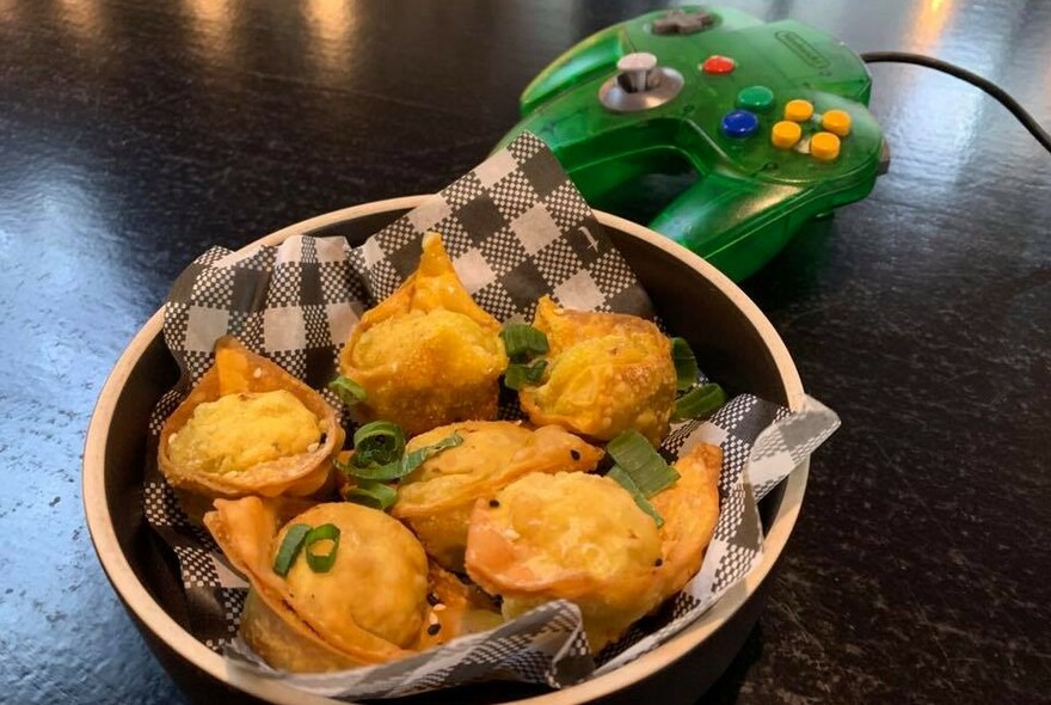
Taking 900 mm as the threshold, is the translucent green controller at 715,122 beyond it from the camera? -> nope
Say whether the crispy dumpling at 331,598 sits closer to the lens than the controller grip handle at 732,221 does. -> yep
What depth would a depth sensor at the camera report for the green onion garnish at 382,455? -> approx. 432 mm
what is distance of the sliced green onion at 398,464 to the camera -> approx. 428 mm
Please tell me the depth of the spot at 137,479 as seen from the camera. -> approx. 430 mm
I'd like to know which is nearer the camera: the spot at 578,504 or the spot at 40,282. -> the spot at 578,504
